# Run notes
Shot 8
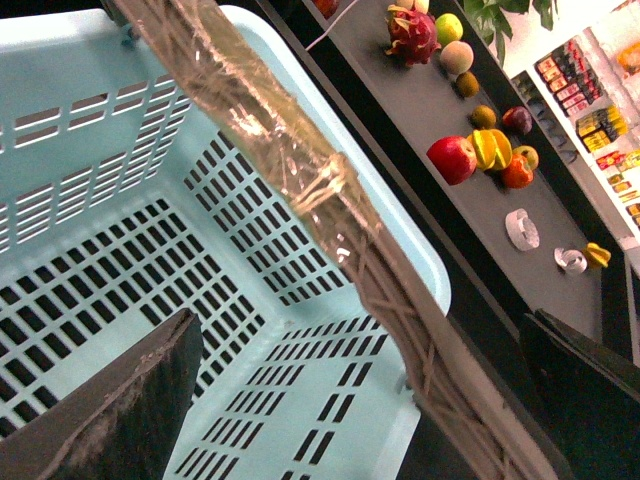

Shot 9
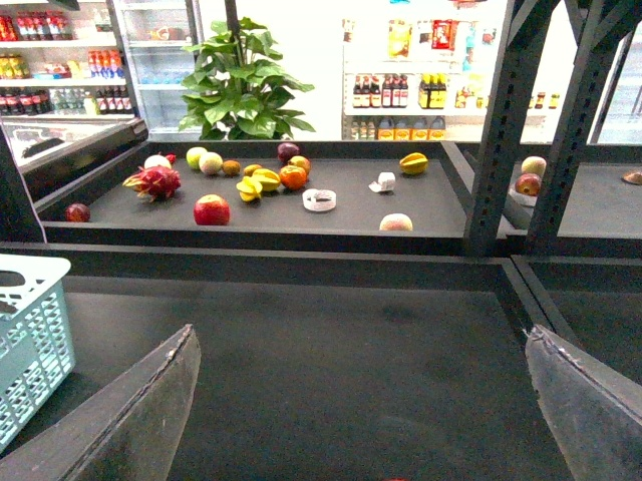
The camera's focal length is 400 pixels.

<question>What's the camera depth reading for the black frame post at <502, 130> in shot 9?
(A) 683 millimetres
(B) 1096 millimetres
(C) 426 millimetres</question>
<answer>(A)</answer>
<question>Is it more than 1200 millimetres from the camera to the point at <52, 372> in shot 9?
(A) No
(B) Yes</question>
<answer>(A)</answer>
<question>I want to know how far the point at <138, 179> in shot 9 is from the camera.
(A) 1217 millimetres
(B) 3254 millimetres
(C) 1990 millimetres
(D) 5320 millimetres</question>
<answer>(A)</answer>
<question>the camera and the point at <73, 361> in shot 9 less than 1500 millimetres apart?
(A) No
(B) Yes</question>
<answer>(B)</answer>
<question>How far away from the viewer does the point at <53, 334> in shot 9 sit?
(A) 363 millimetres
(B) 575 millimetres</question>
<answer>(B)</answer>
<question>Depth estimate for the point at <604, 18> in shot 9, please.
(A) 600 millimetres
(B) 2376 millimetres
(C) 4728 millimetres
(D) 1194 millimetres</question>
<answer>(A)</answer>
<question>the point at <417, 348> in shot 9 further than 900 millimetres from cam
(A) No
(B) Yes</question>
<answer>(A)</answer>
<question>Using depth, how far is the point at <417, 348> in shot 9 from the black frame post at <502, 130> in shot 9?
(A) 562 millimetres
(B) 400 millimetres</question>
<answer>(B)</answer>
